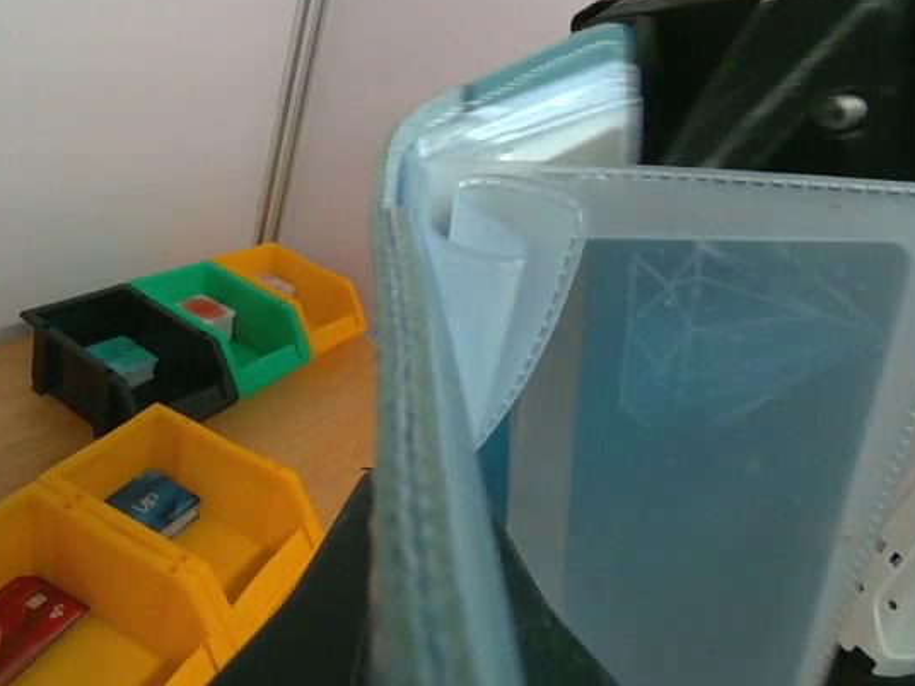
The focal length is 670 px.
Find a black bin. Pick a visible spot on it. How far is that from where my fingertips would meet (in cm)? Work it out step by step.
Where the fingertips would meet: pixel (417, 508), depth ≈ 9.5 cm
Black bin: pixel (192, 383), depth ≈ 69.1 cm
Forward = object depth - fingertip depth = 69.1 - 9.5 = 59.6 cm
Right of the fingertips ≈ -22.9 cm
Down from the fingertips ≈ 8.2 cm
Straight-line distance = √(forward² + right² + down²) = √(59.6² + (-22.9)² + 8.2²) = 64.4 cm
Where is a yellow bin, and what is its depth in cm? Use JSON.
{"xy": [256, 533], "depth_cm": 54.4}
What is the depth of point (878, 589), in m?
0.400
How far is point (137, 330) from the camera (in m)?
0.715
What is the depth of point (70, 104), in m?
0.660
